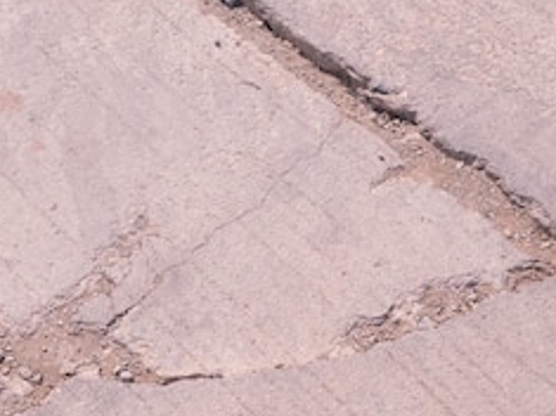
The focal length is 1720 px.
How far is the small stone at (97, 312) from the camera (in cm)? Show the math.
Edge pixels: (81, 326), (111, 297)
Physical size ~ 4.8 cm
Apparent size = sqrt((111 - 81)**2 + (326 - 297)**2) = 42 px
Distance from the camera = focal length * physical size / apparent size = 1720 * 4.8 / 42 = 196.6 cm
